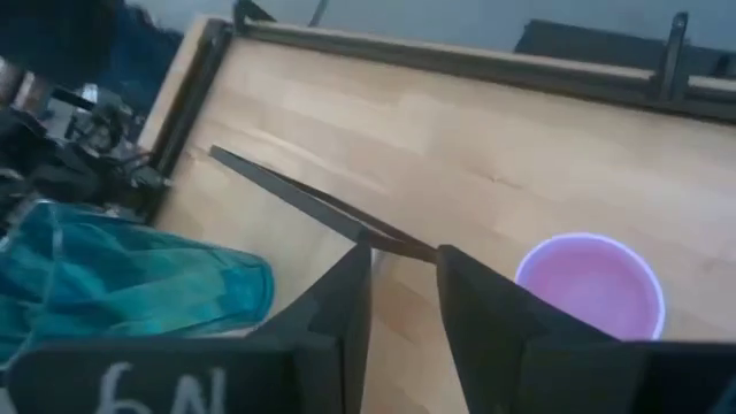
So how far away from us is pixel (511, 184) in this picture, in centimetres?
39.1 cm or so.
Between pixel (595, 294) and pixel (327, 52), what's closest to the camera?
Pixel (595, 294) is closer.
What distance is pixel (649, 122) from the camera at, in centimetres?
34.0 cm.
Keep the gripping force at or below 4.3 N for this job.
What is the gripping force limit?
The gripping force limit is 4.3 N.
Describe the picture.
A dark gripper is over a light wooden surface with a dark, narrow V-shaped strip between its fingers, a translucent teal cup-like container on the left and a round pink container with a lilac rim on the right.
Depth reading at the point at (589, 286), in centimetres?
32.0 cm or so.
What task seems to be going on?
Handling a dark strip-like object
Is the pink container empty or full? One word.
Empty
